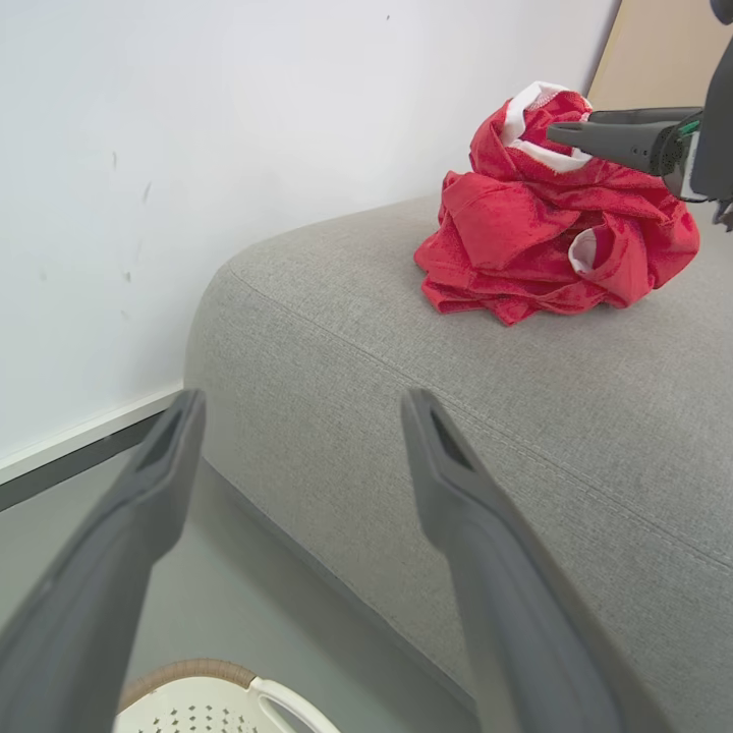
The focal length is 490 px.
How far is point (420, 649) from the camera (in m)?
0.408
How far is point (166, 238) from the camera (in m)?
0.565
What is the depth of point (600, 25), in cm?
108.1
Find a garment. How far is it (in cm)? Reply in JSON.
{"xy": [568, 232], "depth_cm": 37.9}
